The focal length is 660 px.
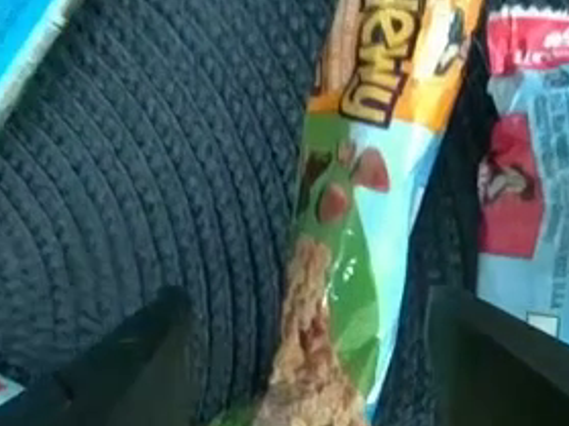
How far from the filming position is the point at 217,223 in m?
0.146

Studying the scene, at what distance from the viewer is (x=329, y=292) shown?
0.120 m

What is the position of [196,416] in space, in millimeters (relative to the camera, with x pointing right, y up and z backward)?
(-20, -45, -148)

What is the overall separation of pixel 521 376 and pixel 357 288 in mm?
44

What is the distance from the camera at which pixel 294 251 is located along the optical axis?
126 mm

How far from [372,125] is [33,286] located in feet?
0.279

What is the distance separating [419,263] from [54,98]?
3.47 inches

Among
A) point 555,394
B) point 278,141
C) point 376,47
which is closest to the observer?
point 555,394

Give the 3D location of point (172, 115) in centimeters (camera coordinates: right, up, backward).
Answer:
(-2.5, 2.1, -14.5)

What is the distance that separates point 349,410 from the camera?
0.401 ft

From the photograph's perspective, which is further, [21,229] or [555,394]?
[21,229]

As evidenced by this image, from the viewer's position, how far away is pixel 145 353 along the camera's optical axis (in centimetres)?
7.7

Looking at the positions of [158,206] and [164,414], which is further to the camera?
[158,206]

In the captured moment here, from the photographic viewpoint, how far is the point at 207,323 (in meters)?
0.147

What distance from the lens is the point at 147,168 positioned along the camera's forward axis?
0.146 metres

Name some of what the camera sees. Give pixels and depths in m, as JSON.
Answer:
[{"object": "orange Chewy bar", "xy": [357, 233], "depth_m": 0.118}]

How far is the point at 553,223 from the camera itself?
0.404 feet

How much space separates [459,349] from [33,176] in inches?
3.98
